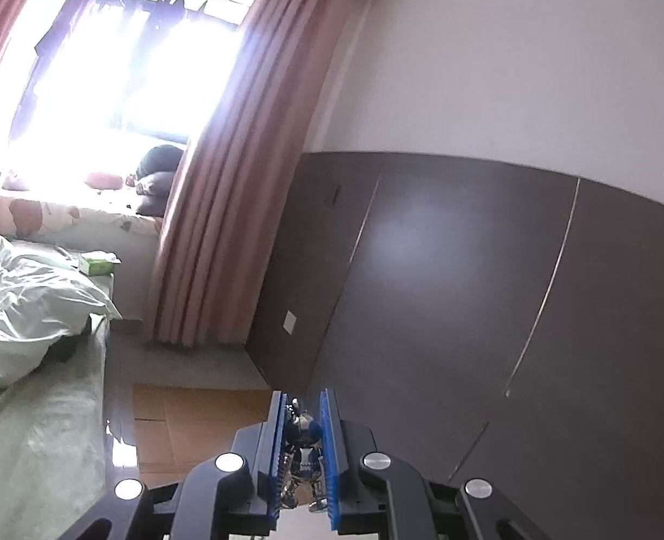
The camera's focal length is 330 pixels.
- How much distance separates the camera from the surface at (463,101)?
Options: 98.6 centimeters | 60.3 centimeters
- 98.6 centimeters
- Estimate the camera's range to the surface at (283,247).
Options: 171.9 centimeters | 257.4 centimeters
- 171.9 centimeters
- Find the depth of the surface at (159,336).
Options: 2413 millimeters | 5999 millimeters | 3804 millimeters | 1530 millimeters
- 1530 millimeters
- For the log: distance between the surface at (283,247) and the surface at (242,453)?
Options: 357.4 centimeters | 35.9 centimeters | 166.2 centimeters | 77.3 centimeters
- 166.2 centimeters
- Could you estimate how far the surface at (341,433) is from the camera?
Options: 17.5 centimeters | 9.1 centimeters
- 9.1 centimeters
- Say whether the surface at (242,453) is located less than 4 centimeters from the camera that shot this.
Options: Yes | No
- No
